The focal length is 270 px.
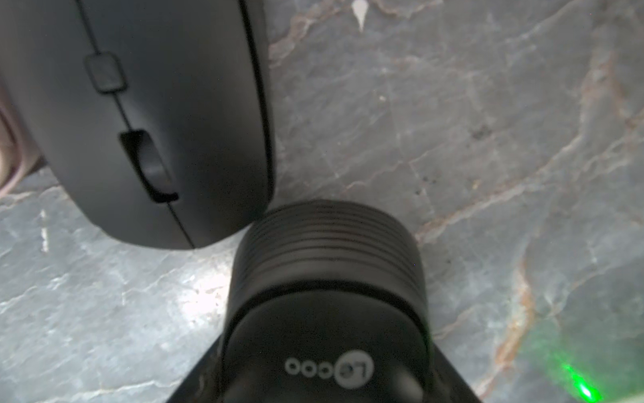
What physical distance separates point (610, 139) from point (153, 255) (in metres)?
0.151

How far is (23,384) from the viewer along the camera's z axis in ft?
0.343

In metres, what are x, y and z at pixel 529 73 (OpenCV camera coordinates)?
(0.062, -0.036, 0.078)

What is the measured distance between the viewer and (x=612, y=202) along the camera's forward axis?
0.088 m

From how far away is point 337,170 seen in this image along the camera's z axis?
85mm

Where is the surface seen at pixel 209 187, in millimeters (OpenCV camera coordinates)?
(-27, -3, 64)

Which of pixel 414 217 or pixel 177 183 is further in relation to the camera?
pixel 414 217

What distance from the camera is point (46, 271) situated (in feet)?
0.307

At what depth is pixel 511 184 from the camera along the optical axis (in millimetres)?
86

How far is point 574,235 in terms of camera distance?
0.296 feet

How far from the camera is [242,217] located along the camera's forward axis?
0.070 metres

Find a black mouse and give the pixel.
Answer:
(203, 108)

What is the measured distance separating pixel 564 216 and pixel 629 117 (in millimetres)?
33

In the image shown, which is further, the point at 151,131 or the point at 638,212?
the point at 638,212

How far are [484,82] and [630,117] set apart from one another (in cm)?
4.7

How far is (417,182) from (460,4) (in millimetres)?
49

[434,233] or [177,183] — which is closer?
[177,183]

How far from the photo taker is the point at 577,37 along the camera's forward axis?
76 millimetres
